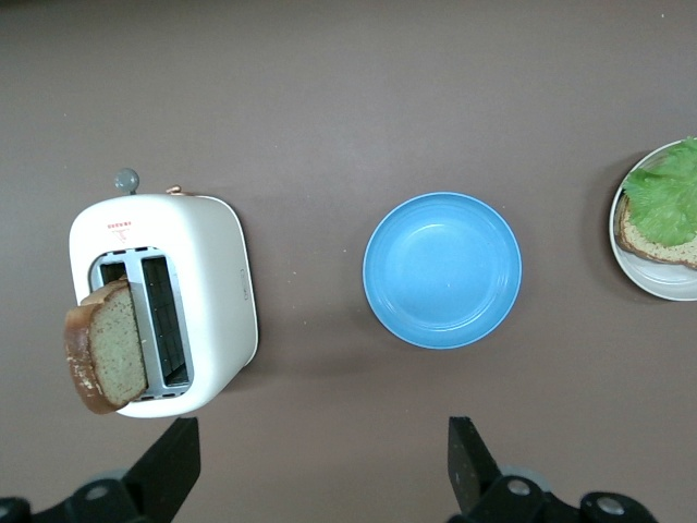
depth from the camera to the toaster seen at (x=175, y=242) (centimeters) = 40
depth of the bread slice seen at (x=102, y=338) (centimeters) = 36
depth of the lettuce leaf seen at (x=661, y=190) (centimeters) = 50
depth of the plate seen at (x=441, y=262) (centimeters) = 55
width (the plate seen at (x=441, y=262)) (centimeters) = 20
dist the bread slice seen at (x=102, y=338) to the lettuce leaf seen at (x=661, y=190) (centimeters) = 62
